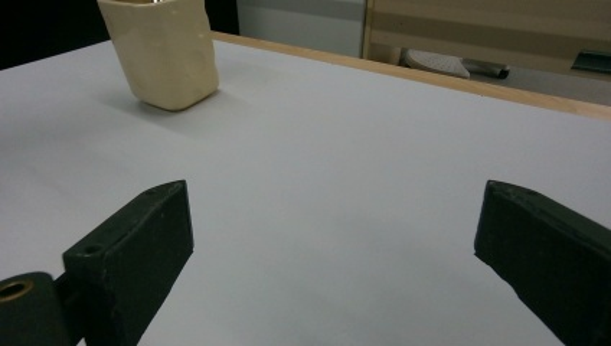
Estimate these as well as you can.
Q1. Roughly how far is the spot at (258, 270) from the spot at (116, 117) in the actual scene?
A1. Roughly 26 centimetres

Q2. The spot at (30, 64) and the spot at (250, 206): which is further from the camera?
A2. The spot at (30, 64)

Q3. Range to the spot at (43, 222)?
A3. Roughly 22 centimetres

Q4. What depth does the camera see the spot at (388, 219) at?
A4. Roughly 22 centimetres

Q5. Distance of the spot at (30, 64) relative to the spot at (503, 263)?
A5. Roughly 64 centimetres

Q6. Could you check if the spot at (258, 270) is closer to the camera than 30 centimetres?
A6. Yes

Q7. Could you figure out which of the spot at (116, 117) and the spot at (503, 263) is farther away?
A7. The spot at (116, 117)

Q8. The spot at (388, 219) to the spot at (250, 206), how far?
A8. Roughly 10 centimetres

